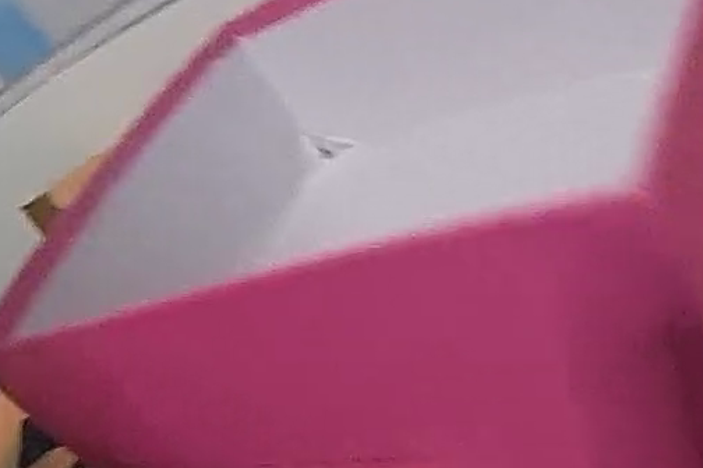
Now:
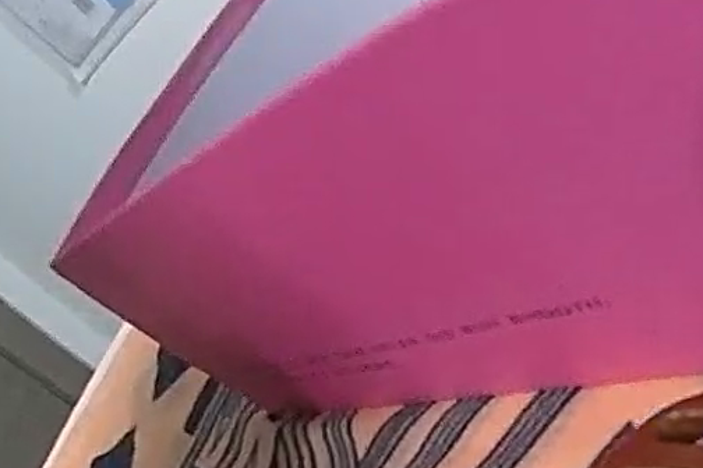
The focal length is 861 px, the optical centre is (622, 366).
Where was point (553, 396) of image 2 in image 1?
out of view
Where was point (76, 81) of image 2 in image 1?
out of view
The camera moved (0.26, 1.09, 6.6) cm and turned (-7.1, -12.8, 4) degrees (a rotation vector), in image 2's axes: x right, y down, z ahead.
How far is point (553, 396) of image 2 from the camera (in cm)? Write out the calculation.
In image 1: out of view, so can't triangulate
Estimated depth ≈ 22.3 cm
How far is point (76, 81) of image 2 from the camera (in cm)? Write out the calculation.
In image 1: out of view, so can't triangulate
Estimated depth ≈ 67.2 cm
